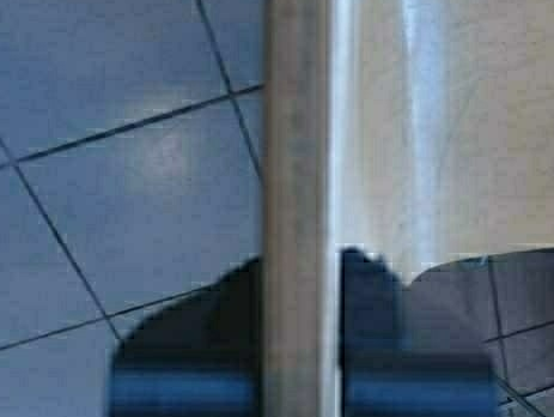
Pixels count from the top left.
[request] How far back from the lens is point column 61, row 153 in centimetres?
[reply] 95.4 centimeters
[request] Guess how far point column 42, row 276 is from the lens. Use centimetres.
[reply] 103.9 centimeters
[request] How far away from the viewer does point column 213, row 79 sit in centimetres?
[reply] 92.1 centimeters
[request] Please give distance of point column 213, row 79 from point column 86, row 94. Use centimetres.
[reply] 14.5 centimeters
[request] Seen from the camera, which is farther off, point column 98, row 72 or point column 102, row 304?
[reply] Point column 102, row 304
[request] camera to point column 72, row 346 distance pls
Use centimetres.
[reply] 105.0 centimeters
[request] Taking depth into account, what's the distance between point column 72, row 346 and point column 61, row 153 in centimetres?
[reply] 26.6 centimeters
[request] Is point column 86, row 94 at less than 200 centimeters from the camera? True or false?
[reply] True
